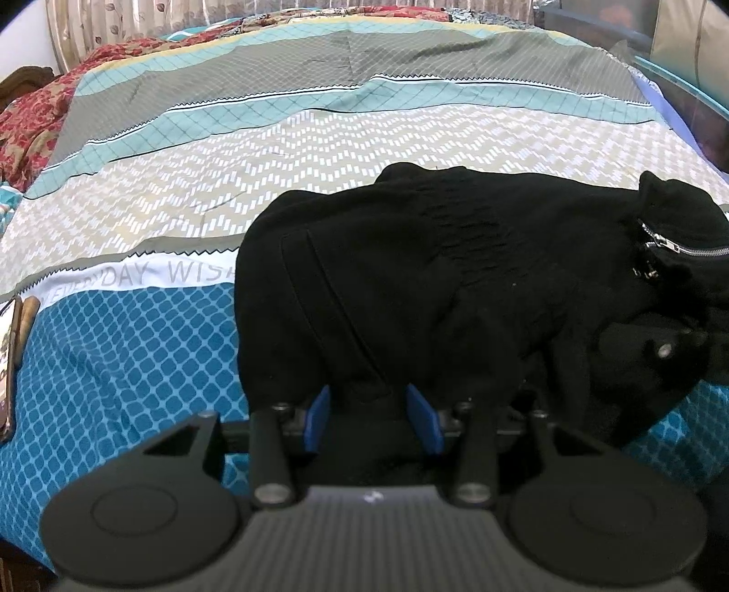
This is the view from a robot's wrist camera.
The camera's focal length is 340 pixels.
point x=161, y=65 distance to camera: 50.2 centimetres
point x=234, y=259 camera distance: 24.0 centimetres
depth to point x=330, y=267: 15.4 centimetres
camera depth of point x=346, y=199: 18.3 centimetres
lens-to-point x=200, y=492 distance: 5.4 centimetres
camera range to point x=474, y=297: 15.1 centimetres
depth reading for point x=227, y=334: 19.4 centimetres
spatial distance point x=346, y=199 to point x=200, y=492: 16.3 centimetres
